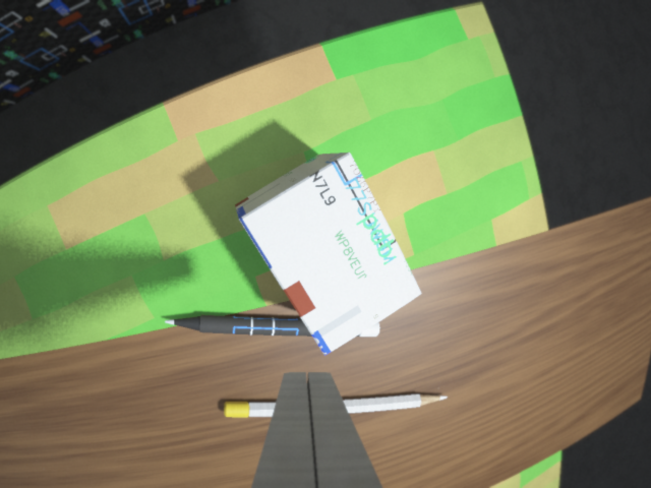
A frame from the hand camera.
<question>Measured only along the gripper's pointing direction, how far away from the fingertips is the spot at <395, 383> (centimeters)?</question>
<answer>8.5 centimeters.</answer>
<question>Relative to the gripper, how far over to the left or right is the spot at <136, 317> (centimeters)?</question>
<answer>8.8 centimeters left.</answer>
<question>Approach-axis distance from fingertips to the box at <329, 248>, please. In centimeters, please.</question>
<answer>4.8 centimeters.</answer>
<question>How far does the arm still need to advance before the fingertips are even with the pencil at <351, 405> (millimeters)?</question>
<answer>71 millimeters.</answer>
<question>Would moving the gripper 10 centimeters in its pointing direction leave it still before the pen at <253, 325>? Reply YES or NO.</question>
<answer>NO.</answer>
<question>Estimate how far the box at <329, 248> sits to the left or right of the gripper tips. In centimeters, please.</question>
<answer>1.1 centimeters right.</answer>
